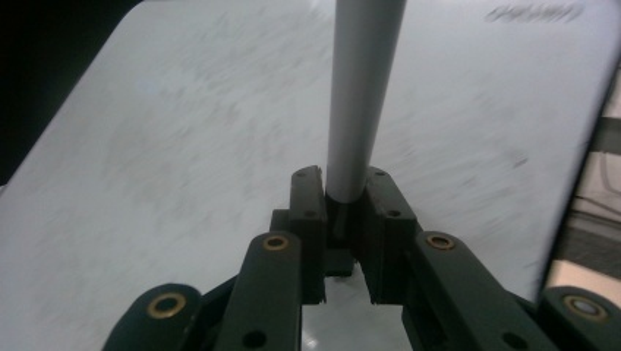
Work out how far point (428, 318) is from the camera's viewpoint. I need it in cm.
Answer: roughly 6.7cm
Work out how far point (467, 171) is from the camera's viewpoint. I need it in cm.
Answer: roughly 11.0cm
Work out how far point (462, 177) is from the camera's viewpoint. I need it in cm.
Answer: roughly 11.0cm
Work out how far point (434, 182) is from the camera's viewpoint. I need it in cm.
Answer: roughly 11.4cm
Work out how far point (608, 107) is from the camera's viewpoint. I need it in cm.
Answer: roughly 10.1cm
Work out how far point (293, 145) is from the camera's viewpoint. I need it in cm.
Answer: roughly 15.2cm
